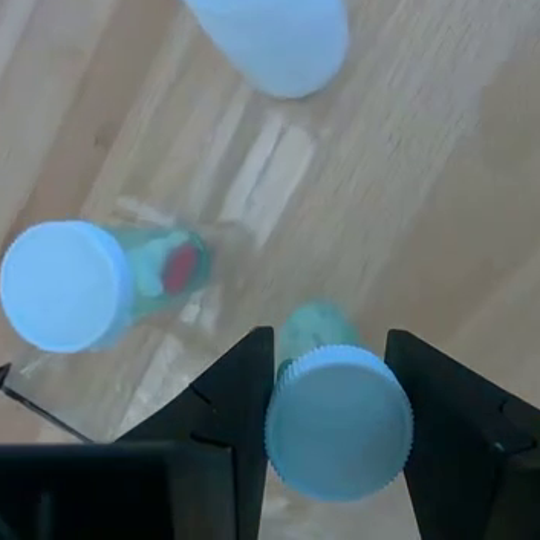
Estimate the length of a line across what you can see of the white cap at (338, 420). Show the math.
Physical size ≈ 2.6 cm
Edges: (338, 346), (338, 500)
Apparent size = 500 - 346 = 154 px
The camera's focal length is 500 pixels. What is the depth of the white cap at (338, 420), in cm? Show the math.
Depth = focal length · physical size / apparent size = 500 · 2.6 / 154 = 8.4 cm
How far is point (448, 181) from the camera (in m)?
0.14
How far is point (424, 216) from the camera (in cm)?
14.7
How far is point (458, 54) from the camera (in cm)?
14.1
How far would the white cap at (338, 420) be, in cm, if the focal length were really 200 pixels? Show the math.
Depth = focal length · physical size / apparent size = 200 · 2.6 / 154 = 3.4 cm
